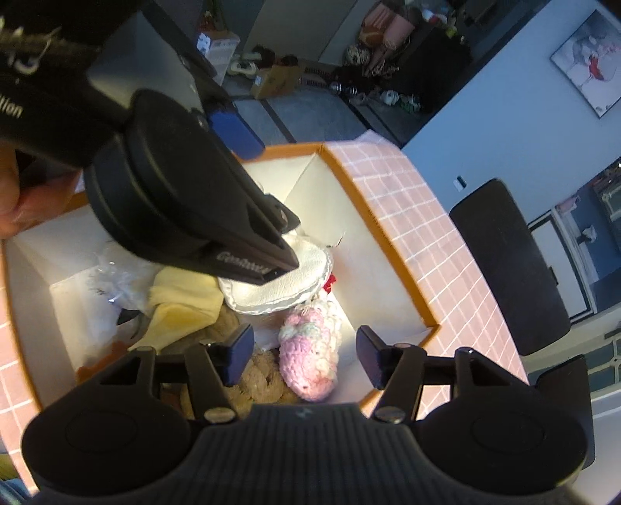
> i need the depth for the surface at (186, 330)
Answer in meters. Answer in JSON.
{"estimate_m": 0.192}
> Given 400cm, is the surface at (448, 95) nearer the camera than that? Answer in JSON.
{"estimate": true}
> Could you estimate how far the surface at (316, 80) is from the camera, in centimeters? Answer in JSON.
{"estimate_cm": 192.3}
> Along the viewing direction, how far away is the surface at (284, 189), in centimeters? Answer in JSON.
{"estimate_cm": 30.0}
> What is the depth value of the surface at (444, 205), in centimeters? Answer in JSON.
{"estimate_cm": 174.1}
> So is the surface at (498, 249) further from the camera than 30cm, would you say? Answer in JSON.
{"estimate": true}
